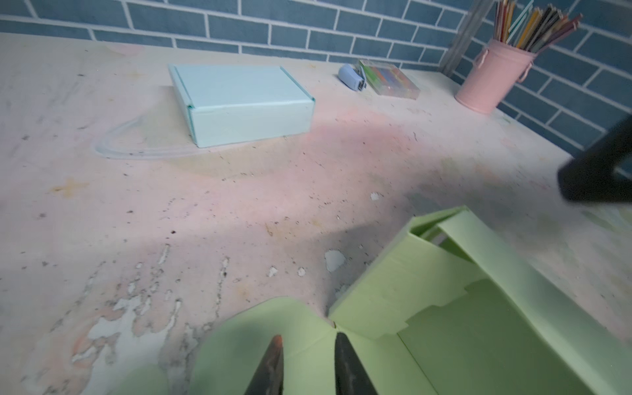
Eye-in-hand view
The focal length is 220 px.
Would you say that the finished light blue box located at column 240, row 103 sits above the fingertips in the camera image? Yes.
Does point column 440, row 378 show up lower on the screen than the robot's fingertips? Yes.
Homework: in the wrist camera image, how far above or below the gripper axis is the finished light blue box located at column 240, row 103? 3.2 inches up.
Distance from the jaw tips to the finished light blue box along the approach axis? About 8.3 inches.
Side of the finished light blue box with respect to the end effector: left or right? Left.
